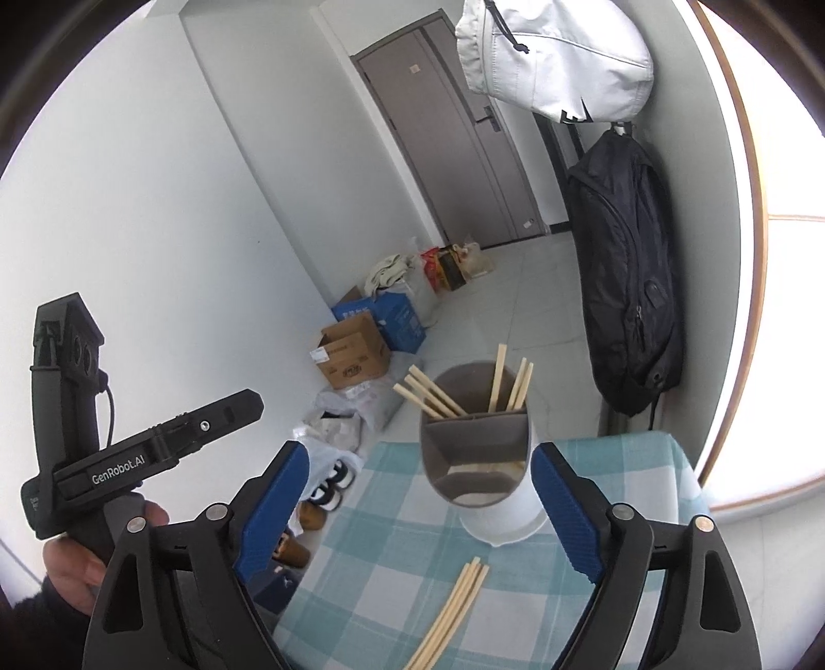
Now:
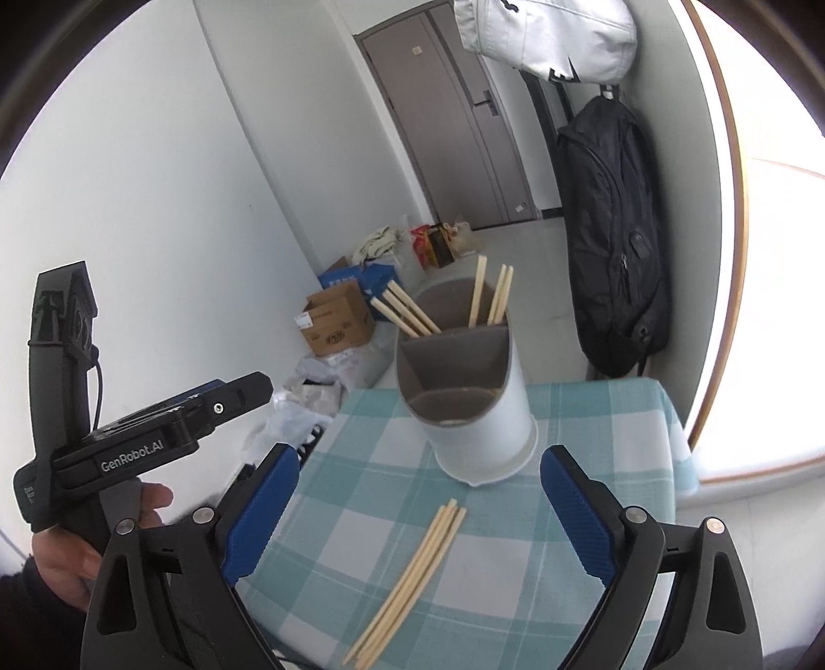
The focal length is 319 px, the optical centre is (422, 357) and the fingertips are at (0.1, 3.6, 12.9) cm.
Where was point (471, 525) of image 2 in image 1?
[494, 580]
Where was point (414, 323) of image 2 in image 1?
[436, 405]
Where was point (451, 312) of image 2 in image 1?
[472, 390]
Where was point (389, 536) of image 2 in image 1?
[419, 590]
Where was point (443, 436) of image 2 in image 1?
[468, 512]
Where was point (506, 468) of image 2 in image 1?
[525, 530]
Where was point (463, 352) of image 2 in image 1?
[485, 434]
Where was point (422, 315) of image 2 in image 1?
[443, 396]
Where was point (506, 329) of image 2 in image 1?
[526, 416]
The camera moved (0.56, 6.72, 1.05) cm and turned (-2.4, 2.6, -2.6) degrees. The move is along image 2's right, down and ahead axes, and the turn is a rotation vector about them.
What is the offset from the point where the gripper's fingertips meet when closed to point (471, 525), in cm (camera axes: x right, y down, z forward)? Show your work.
Same point in image 1: (494, 580)
Lens distortion: too large to triangulate
Estimated depth ≈ 27.2 cm
Right of the camera ≈ 4.7 cm
Down from the camera ≈ 16.0 cm
Offset = (right, down, depth) - fingertips = (4.7, 16.0, 27.2) - (0.1, 3.6, 12.9) = (4.6, 12.4, 14.3) cm
Between the fingers? no
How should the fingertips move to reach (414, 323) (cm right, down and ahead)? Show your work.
Same point in image 1: (436, 405)
Lens distortion: small
With the camera's turn undone = (436, 405) rotated by (2.4, -2.6, 2.6) degrees = (420, 392)
Disparity in y = 392 - 323 = 69 px
Pixels from centre = 392 - 357 = 35 px
Depth = (focal length · move down - pixels from centre · move ahead) / disparity = (319 · 6.72 - 35 · 1.05) / 69 = (2143.68 - 36.75) / 69 = 2106.93 / 69 = 30.5 cm
Right of the camera = (x - centre x) · depth / focal length = (414 - 422) · 30.5 / 319 = -0.8 cm
Down from the camera = (y - centre y) · depth / focal length = (323 - 357) · 30.5 / 319 = -3.3 cm
Offset = (right, down, depth) - fingertips = (-0.8, -3.3, 30.5) - (0.1, 3.6, 12.9) = (-0.9, -6.9, 17.6) cm
Between the fingers? no
